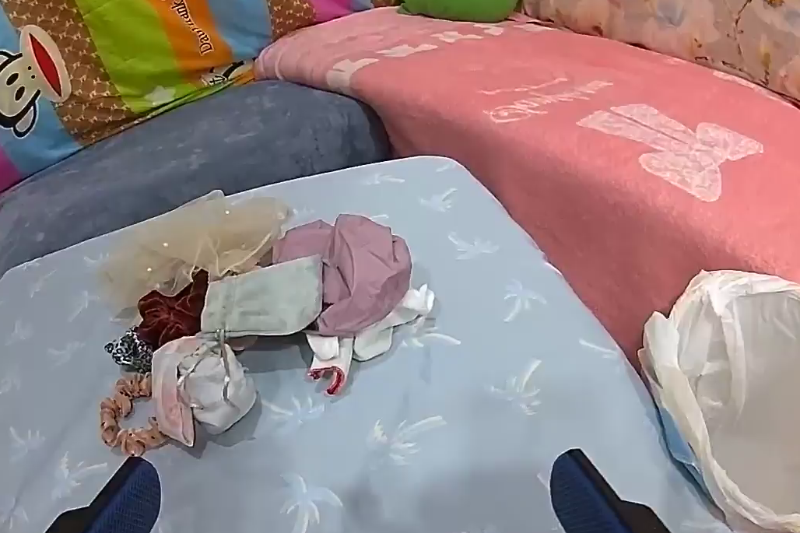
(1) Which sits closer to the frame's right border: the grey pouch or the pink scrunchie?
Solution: The grey pouch.
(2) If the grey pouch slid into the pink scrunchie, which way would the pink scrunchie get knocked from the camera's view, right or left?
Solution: Left.
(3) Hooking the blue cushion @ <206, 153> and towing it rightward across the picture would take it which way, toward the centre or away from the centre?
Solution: Toward the centre.
